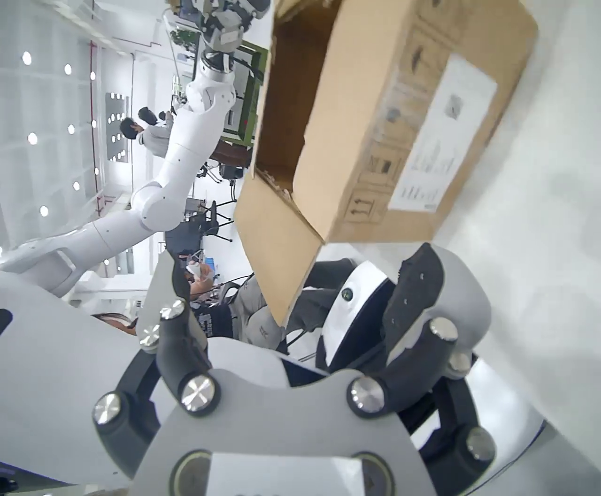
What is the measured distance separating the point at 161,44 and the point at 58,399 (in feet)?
25.370

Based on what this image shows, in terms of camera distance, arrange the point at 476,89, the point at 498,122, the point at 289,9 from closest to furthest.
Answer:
the point at 476,89
the point at 498,122
the point at 289,9

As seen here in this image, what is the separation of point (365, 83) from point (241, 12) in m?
0.410

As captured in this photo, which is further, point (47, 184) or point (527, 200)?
point (47, 184)

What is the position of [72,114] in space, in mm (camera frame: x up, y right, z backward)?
(2974, -5030, -4943)

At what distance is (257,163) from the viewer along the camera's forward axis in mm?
431

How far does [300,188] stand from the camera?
0.254 metres

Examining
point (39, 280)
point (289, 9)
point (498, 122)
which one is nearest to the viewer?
point (498, 122)

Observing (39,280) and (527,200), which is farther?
(39,280)

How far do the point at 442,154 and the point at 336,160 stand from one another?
10.6cm

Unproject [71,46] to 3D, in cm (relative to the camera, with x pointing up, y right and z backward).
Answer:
(442.3, -487.7, -453.7)

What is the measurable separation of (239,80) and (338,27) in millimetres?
1853

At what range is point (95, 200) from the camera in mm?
5807

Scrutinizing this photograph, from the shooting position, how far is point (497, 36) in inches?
6.19

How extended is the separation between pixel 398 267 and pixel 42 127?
22.334ft

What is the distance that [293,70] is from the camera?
0.380 metres

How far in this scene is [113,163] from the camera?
5736 mm

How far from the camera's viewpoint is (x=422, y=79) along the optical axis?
6.08 inches

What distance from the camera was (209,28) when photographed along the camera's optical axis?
0.369 meters

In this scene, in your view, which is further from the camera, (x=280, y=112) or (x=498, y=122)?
(x=280, y=112)

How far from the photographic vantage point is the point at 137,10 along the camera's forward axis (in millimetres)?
4586

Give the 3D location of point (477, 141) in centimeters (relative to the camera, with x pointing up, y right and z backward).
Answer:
(10.2, 19.3, -21.3)

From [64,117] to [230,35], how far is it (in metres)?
6.957
